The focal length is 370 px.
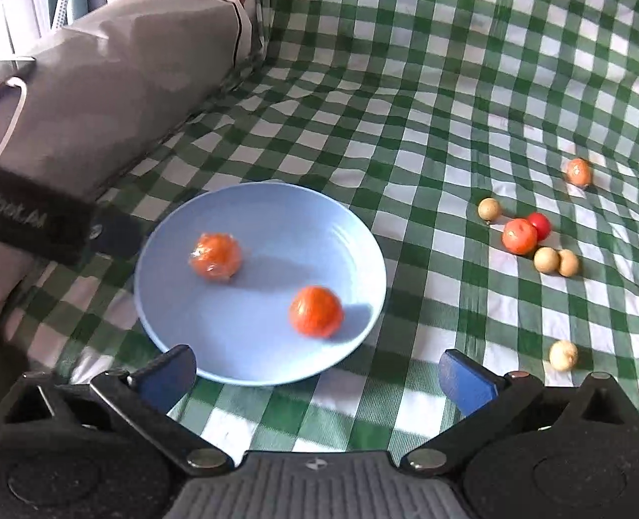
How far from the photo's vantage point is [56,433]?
2.05 inches

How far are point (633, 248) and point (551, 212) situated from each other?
138 millimetres

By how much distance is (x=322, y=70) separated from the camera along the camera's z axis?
56.1 cm

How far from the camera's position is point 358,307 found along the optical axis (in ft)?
0.921

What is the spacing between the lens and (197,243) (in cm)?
28.5

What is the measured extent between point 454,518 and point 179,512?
0.130ft

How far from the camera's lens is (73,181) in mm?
298

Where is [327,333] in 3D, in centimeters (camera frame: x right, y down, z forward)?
(0.6, 5.1, 25.7)

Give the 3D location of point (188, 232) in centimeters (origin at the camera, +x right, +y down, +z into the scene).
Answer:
(-11.4, -2.4, 31.1)

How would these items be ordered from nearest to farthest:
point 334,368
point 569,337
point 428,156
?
point 334,368 < point 569,337 < point 428,156

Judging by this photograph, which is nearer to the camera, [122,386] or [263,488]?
[263,488]

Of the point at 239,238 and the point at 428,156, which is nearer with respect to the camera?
the point at 239,238

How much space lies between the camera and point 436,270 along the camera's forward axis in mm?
326

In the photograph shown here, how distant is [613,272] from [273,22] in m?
0.614

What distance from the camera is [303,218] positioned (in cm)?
34.0

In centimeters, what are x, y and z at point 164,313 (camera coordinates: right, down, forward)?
(-11.6, 4.0, 26.1)

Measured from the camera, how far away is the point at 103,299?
0.894ft

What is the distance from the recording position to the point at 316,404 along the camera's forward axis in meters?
0.242

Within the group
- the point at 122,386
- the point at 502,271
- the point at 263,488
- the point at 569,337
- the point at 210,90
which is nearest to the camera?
the point at 263,488

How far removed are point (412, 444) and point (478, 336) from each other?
4.22 inches

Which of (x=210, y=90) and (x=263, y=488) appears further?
(x=210, y=90)

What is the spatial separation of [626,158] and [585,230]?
10.29 inches

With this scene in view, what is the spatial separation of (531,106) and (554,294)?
352 millimetres
